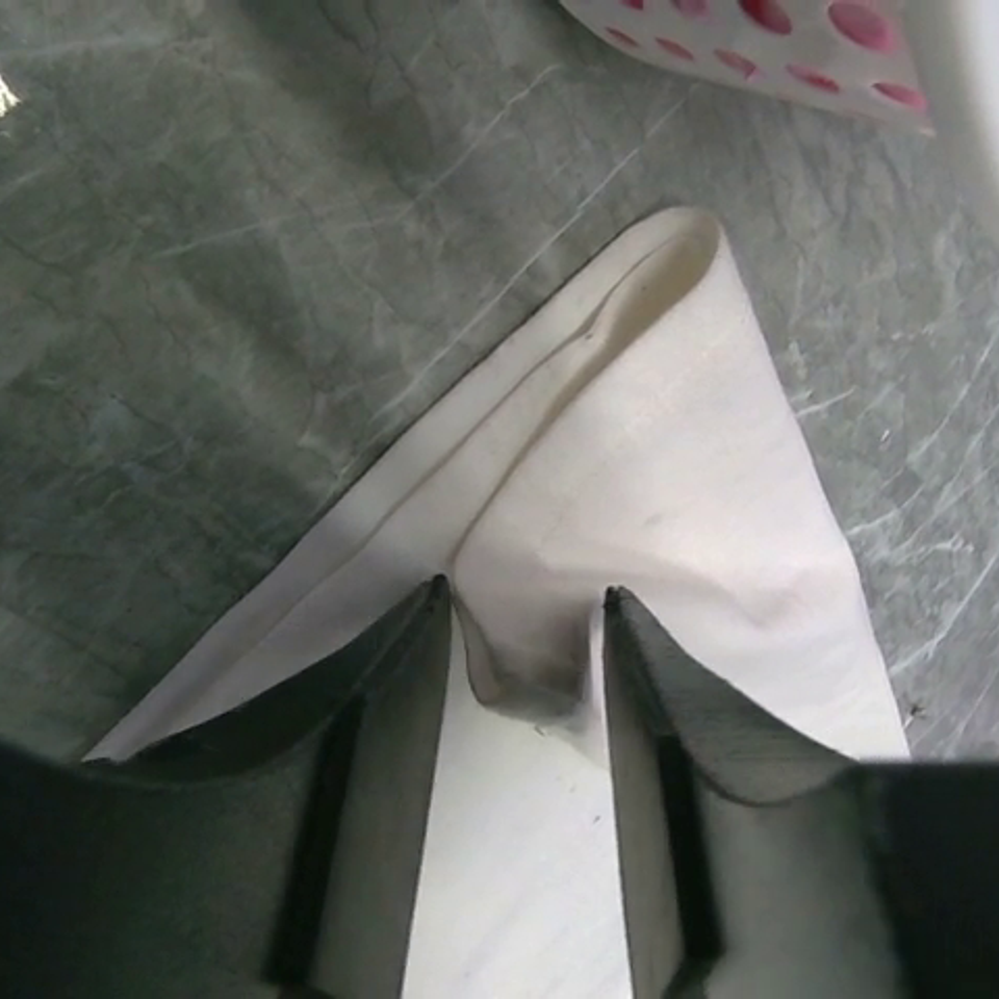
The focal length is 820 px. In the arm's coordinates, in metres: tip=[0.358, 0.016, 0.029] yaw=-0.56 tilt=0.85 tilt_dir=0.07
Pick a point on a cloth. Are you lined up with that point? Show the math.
Cloth: pixel (623, 448)
Where the gripper would land if it went straight down: (486, 578)
Error right in the picture ≈ 0.034 m
Error up in the picture ≈ 0.020 m
Picture right, in the arm's axes = (cos(yaw), sin(yaw)) = (cos(-0.56), sin(-0.56)) = (0.847, -0.531)
Picture up, in the arm's axes = (-sin(yaw), cos(yaw)) = (0.531, 0.847)
Move = error right · picture right + error up · picture up = 0.034 · (0.847, -0.531) + 0.020 · (0.531, 0.847) = (0.039, -0.001) m
New position = tip + move = (0.358, 0.016) + (0.039, -0.001) = (0.397, 0.015) m
Distance to move = √(0.039² + (-0.001)²) = 0.039 m
Lined up (within 0.02 m)? 0.039 ≥ 0.02, so no
